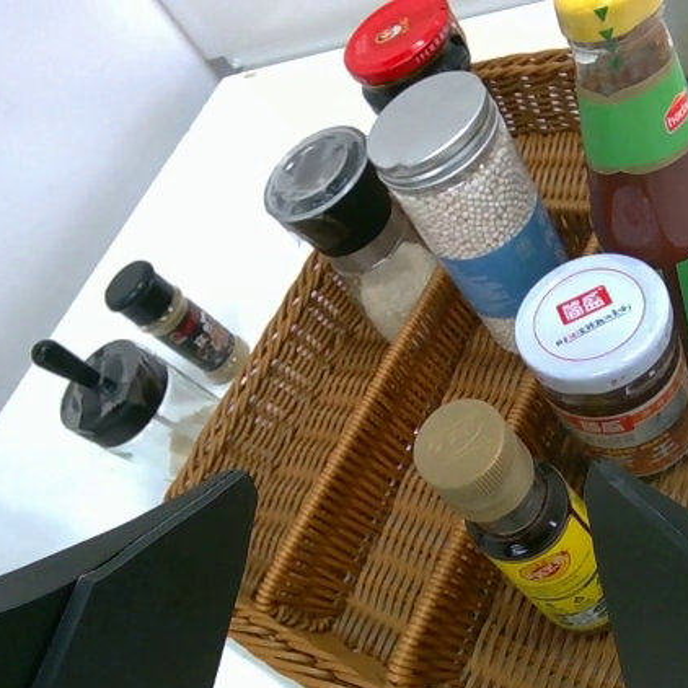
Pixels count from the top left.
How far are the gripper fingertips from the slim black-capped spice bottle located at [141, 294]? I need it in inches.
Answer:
Roughly 13.6 inches.
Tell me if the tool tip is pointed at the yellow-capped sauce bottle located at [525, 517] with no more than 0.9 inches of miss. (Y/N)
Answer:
N.
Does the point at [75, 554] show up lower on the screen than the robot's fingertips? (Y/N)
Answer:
Y.
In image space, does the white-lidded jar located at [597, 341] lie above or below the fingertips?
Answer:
Above.
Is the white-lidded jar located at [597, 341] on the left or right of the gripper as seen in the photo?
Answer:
Right.
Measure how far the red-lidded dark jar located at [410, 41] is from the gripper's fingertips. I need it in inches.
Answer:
Roughly 11.1 inches.
